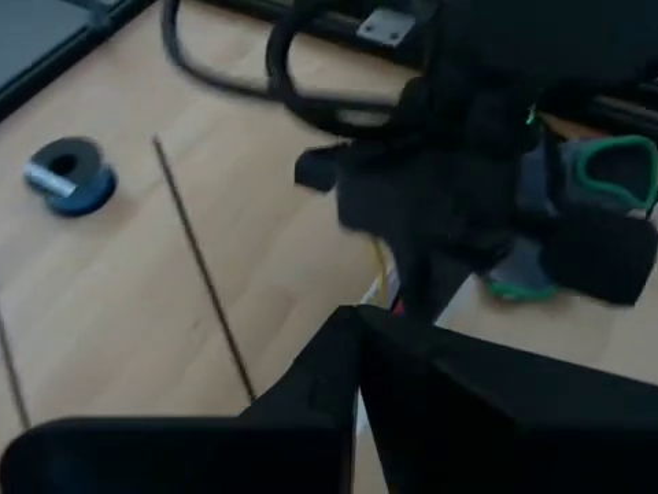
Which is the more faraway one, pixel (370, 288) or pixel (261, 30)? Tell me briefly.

When pixel (370, 288) and pixel (261, 30) are compared by camera distance, the farther is pixel (261, 30).

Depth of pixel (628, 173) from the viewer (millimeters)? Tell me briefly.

The camera sees pixel (628, 173) at a depth of 341 mm.

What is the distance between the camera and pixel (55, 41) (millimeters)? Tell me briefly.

From where the picture was taken, pixel (55, 41) is about 513 mm away.

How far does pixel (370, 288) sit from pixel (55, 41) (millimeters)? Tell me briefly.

The direct distance between pixel (55, 41) and pixel (370, 288) works out to 478 mm.

